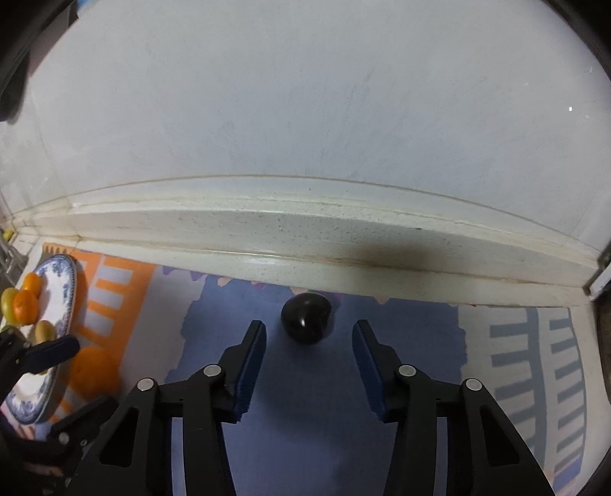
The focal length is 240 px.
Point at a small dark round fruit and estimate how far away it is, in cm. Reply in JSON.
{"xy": [304, 316], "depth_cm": 12.5}
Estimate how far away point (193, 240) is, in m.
0.180
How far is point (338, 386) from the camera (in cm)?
12.0
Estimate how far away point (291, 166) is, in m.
0.140
